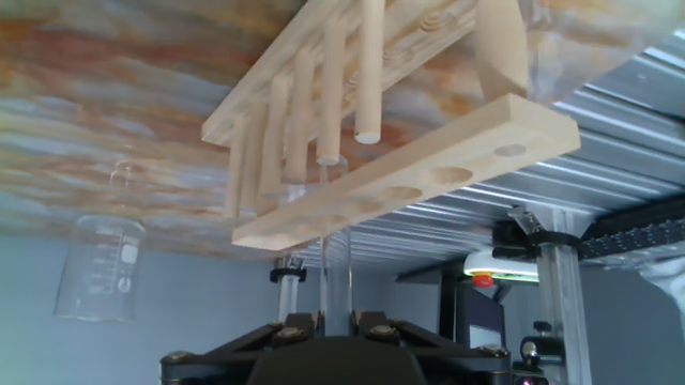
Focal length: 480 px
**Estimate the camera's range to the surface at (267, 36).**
Roughly 24.6 cm.

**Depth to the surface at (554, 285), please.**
Roughly 49.3 cm.

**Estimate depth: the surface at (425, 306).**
Roughly 117.9 cm.

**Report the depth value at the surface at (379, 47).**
Roughly 19.2 cm.

